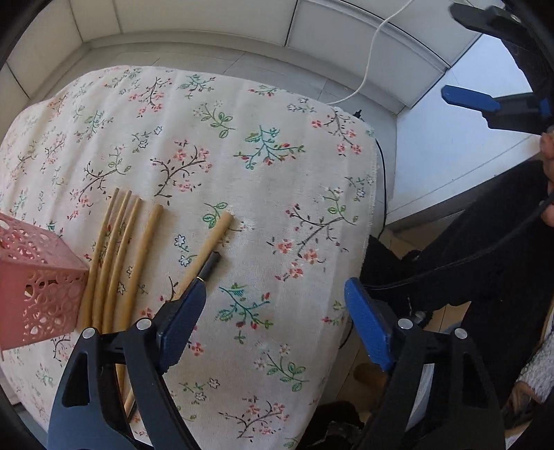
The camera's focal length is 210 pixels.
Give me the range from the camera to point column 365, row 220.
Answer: 17.3 centimeters
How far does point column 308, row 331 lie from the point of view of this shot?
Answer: 14.1 centimeters
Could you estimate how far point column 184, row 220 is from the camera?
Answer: 14.8 centimeters
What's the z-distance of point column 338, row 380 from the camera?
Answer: 37.6 centimeters
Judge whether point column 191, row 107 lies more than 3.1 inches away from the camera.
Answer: yes
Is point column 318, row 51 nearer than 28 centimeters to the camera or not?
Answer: no
